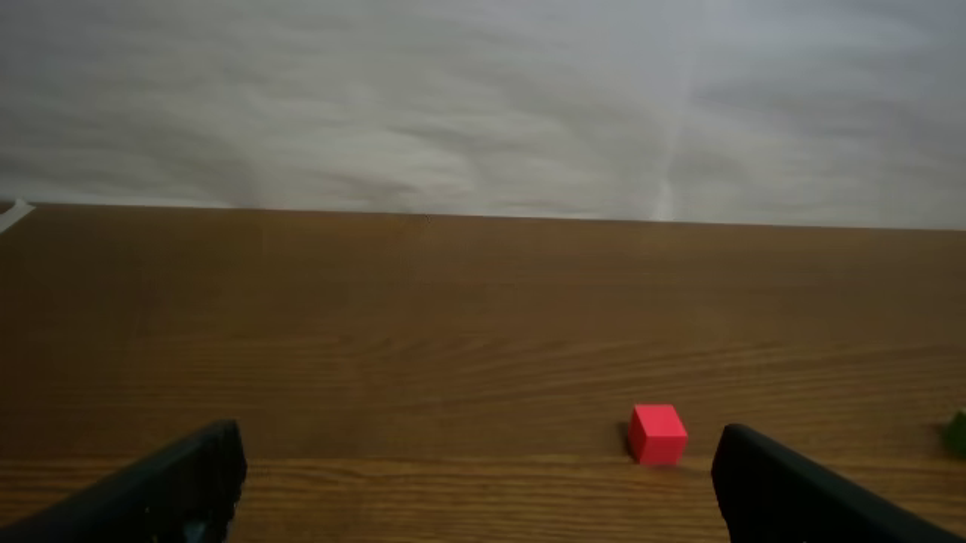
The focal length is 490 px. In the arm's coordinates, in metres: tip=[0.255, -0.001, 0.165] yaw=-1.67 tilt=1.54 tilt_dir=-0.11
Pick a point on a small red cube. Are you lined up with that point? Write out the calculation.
Small red cube: at (655, 435)
Spot straight below the gripper: below the picture
Gap right in the picture ≈ 0.110 m
Gap up in the picture ≈ 0.154 m
Picture right, in the arm's axes = (cos(yaw), sin(yaw)) = (cos(-1.67), sin(-1.67)) = (-0.099, -0.995)
Picture up, in the arm's axes = (-sin(yaw), cos(yaw)) = (0.995, -0.099)
Move = gap right · picture right + gap up · picture up = 0.110 · (-0.099, -0.995) + 0.154 · (0.995, -0.099) = (0.142, -0.125) m
Target = tip + move = (0.255, -0.001) + (0.142, -0.125) = (0.397, -0.126) m
Length of the move = √(0.142² + (-0.125)²) = 0.189 m
Lined up (within 0.02 m)? 0.189 ≥ 0.02, so no
